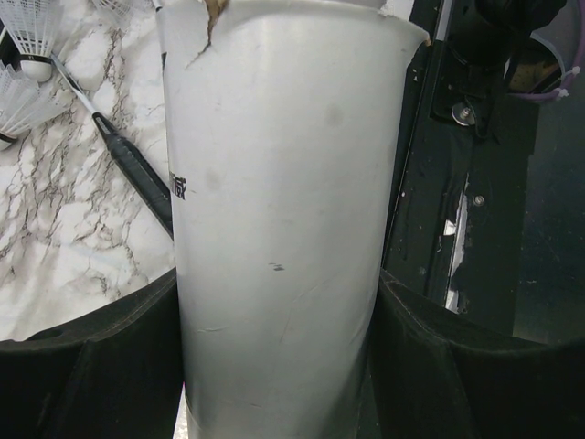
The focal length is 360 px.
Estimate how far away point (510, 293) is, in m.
0.33
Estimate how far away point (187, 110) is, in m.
0.08
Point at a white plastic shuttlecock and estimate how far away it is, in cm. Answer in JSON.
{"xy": [31, 22], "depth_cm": 35.4}
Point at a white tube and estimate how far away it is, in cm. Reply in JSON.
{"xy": [283, 116], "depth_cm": 7.1}
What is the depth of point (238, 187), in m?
0.08
